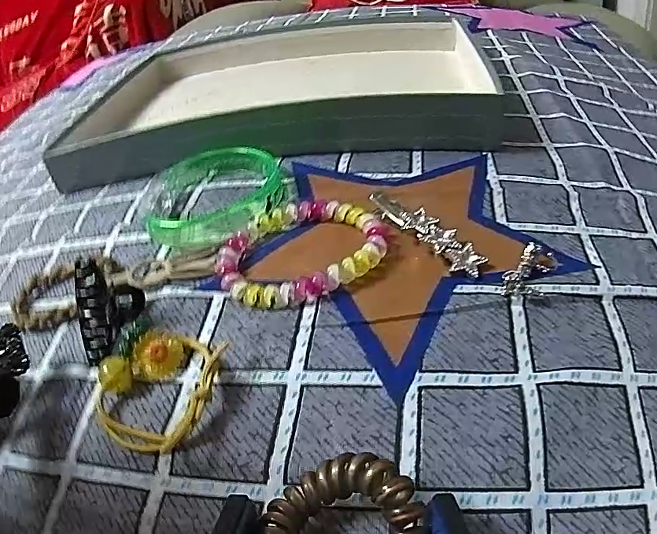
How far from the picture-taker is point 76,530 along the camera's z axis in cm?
12.7

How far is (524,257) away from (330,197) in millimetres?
100

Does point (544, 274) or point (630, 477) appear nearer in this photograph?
point (630, 477)

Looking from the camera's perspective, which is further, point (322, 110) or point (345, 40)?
point (345, 40)

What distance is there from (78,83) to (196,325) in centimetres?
57.0

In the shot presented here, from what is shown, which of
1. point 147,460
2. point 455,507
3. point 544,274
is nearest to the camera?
point 455,507

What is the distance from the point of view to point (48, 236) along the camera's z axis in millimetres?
267

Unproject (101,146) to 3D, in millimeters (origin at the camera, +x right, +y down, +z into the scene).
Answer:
(-140, -83, 278)

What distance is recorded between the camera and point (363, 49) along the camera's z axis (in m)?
0.42

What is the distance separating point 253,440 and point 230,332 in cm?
4.9

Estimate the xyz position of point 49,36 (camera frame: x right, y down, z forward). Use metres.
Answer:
(-1.012, -0.938, 1.459)

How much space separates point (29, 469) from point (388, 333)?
0.15 metres

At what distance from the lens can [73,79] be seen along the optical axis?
619 mm

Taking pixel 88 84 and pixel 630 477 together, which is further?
pixel 88 84

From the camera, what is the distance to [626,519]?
4.21 inches

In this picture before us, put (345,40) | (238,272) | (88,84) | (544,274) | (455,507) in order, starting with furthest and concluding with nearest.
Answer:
1. (88,84)
2. (345,40)
3. (238,272)
4. (544,274)
5. (455,507)

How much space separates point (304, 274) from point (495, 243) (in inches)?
3.24

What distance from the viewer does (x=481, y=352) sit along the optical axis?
15.9 cm

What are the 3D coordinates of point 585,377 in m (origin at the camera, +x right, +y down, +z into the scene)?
(0.087, 0.033, 0.144)

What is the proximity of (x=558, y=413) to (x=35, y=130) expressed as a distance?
558mm

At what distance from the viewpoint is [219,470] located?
0.14 metres

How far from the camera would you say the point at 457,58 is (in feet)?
1.29

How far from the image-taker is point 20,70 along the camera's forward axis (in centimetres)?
151.0
